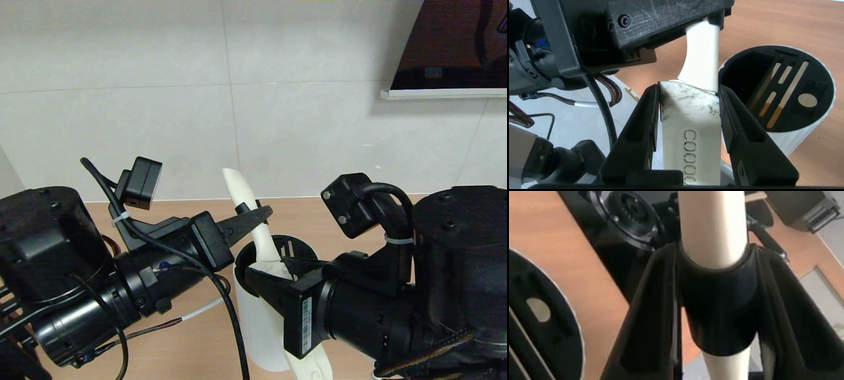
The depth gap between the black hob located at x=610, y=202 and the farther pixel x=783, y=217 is 976 millimetres.
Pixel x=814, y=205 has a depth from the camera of 1629 millimetres.
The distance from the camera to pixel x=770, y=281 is 99 millimetres.
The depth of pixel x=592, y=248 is 635 millimetres.
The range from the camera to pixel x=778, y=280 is 99 millimetres.
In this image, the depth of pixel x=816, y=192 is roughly 1620 millimetres.
